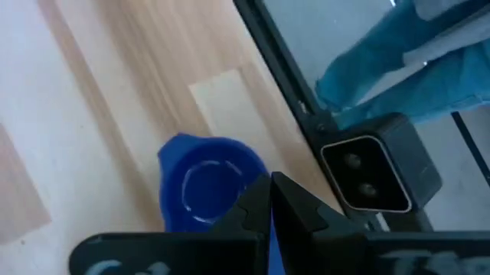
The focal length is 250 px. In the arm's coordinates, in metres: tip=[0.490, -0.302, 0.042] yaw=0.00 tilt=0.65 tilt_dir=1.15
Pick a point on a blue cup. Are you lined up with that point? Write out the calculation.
Blue cup: pixel (211, 166)
Going straight down, the gripper lands at: (246, 187)
Error right in the image ≈ -0.022 m
Error up in the image ≈ 0.010 m
Image right, in the arm's axes = (cos(yaw), sin(yaw)) = (cos(0.00), sin(0.00)) = (1.000, 0.000)
Image up, in the arm's axes = (-sin(yaw), cos(yaw)) = (0.000, 1.000)
Move = error right * image right + error up * image up = -0.022 * (1.000, 0.000) + 0.010 * (0.000, 1.000) = (-0.022, 0.010) m
New position = tip + move = (0.490, -0.302) + (-0.022, 0.010) = (0.468, -0.292) m
Length of the move = sqrt((-0.022)^2 + 0.010^2) = 0.024 m
Lined up (within 0.02 m)? 0.024 >= 0.02, so no
